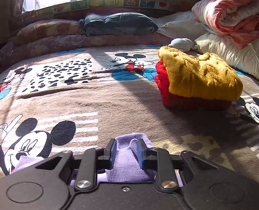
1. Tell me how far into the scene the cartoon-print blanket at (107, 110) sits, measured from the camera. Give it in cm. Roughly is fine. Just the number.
32
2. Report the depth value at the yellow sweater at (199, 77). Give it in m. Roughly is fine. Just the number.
0.27
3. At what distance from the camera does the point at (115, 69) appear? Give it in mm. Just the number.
520
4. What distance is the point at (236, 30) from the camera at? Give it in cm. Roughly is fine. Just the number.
56
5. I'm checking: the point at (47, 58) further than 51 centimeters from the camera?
Yep.
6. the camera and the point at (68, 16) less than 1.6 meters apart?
Yep.
